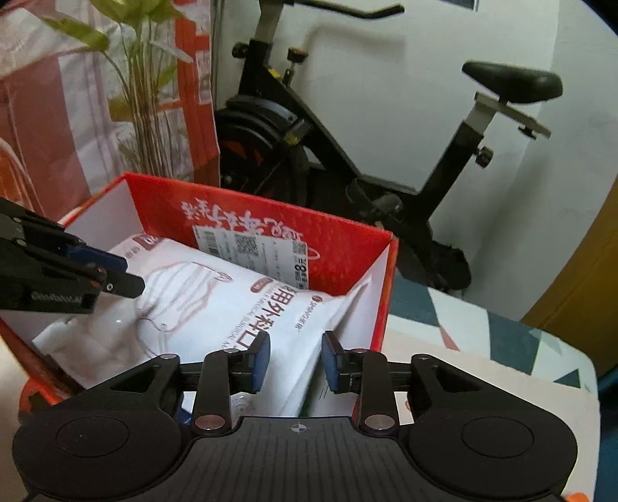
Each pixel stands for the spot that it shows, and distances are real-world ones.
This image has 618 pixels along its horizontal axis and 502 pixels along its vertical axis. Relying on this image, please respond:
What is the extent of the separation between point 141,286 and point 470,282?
40.58 inches

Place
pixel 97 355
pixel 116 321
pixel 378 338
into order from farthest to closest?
pixel 116 321
pixel 97 355
pixel 378 338

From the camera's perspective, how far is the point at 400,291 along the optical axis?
1.171 ft

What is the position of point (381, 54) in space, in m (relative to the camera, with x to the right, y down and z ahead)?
(0.264, -0.669, 0.683)

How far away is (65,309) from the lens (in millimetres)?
125

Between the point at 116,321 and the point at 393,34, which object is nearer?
the point at 116,321

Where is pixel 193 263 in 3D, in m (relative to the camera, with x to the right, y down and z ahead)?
(-0.098, -0.006, 0.262)

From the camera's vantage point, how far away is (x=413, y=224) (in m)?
0.74

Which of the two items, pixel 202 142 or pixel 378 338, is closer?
pixel 378 338

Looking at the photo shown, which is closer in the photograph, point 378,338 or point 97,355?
point 378,338

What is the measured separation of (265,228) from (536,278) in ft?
1.92

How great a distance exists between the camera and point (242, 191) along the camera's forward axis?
893 mm

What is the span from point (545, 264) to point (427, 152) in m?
0.55

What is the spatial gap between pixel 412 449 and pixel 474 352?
1.013ft

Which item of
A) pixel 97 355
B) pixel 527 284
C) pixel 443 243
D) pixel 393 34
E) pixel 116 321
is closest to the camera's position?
pixel 97 355

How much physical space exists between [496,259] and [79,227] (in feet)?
3.26

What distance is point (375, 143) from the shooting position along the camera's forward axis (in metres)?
0.89

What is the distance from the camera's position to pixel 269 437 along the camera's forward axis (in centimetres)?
5.6

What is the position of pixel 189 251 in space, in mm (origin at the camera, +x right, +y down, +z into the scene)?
(-109, -19, 278)

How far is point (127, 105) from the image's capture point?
1.434 ft

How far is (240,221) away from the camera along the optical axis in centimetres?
26.4

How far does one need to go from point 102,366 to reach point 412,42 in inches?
39.70

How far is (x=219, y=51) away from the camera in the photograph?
804 mm
